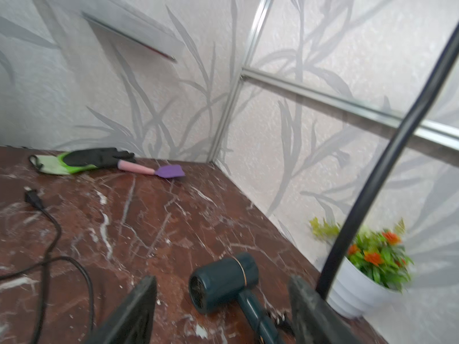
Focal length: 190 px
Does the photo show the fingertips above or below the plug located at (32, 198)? In the photo, the fingertips are below the plug located at (32, 198).
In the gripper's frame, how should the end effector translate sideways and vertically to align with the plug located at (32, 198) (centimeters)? To center the plug located at (32, 198) on the tool axis, the gripper moves 35.8 centimeters to the left and 11.5 centimeters down.
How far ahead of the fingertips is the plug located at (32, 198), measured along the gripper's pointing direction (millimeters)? Around 241 millimeters forward.
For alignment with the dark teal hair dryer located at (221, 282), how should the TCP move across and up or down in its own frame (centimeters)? The gripper should go 0.1 centimeters to the right and 20.3 centimeters down.
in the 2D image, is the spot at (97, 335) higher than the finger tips No.
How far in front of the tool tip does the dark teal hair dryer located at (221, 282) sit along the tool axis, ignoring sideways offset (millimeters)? Still 147 millimeters.
